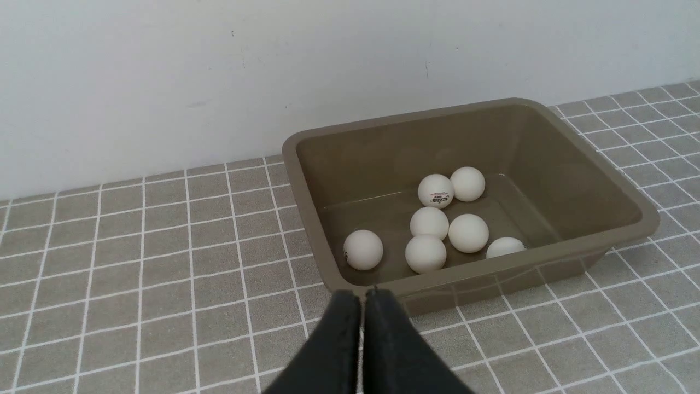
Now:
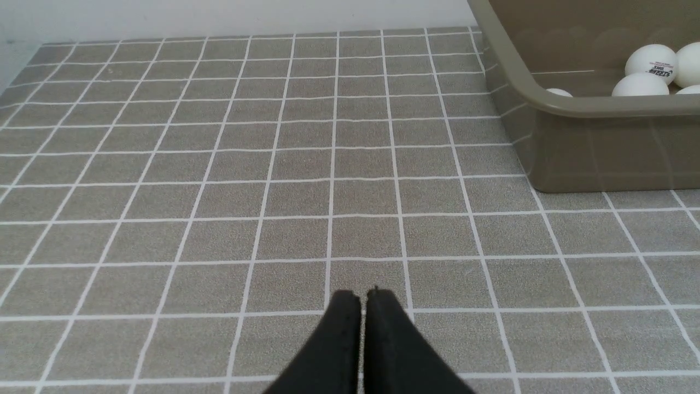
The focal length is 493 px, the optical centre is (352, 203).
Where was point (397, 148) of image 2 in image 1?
[249, 300]
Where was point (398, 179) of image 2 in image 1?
[253, 336]
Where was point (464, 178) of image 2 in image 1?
[306, 323]
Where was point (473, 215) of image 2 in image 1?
hidden
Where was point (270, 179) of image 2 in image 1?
[139, 359]
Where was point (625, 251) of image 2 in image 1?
hidden
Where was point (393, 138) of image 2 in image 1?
[245, 289]
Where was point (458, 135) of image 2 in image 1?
[299, 277]
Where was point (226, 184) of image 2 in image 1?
[98, 372]
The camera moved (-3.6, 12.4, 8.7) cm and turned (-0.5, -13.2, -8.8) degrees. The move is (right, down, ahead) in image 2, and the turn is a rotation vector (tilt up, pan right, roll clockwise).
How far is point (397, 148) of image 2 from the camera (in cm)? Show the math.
Match in image 1: (249, 300)
Lens distortion: small
With the camera's turn undone = (249, 300) rotated by (0.5, 13.2, 8.8) degrees = (351, 285)
Shift in y = 285 - 148 = 137 px
Pixels from centre = 285 - 203 = 82 px
Depth = (focal length · move down - pixels from centre · move ahead) / shift = (493 · 12.4 - 82 · 8.7) / 137 = (6113.2 - 713.4) / 137 = 5399.8 / 137 = 39.4 cm
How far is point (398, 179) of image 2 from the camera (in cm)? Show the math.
Match in image 1: (253, 336)
Lens distortion: small
With the camera's turn undone = (253, 336) rotated by (0.5, 13.2, 8.8) degrees = (349, 321)
Shift in y = 321 - 179 = 142 px
Pixels from centre = 321 - 203 = 118 px
Depth = (focal length · move down - pixels from centre · move ahead) / shift = (493 · 12.4 - 118 · 8.7) / 142 = (6113.2 - 1026.6) / 142 = 5086.6 / 142 = 35.8 cm
